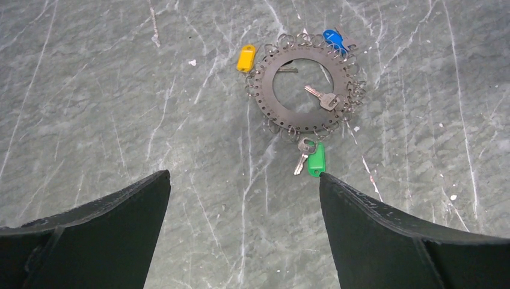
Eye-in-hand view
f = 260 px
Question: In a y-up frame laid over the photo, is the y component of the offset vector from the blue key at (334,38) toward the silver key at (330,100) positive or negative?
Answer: negative

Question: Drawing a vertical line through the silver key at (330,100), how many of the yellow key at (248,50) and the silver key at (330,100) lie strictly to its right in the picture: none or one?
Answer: none

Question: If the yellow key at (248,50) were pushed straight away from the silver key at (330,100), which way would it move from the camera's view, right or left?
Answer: left

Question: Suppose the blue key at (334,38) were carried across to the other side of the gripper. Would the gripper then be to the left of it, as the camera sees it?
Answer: no

